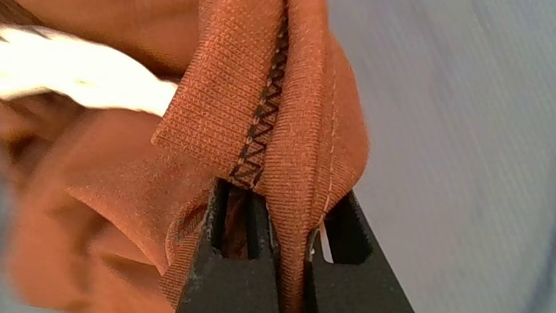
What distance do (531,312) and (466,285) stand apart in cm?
5.1

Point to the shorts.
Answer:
(267, 88)

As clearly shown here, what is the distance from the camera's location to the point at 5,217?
253mm

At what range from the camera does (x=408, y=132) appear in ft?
1.036

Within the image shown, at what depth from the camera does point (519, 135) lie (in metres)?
0.339

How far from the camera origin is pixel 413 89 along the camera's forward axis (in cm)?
32.3

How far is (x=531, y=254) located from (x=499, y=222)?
0.102 ft

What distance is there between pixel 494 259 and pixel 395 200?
0.082 m

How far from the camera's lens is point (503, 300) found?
312mm

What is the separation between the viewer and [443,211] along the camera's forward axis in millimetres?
316

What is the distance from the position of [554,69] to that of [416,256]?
0.192 metres

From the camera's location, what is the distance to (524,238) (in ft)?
1.064

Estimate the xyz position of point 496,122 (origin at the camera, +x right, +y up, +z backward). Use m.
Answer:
(0.164, 0.026, -0.337)

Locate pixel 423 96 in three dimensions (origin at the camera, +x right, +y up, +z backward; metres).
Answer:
(0.106, 0.044, -0.324)

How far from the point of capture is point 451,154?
323 mm
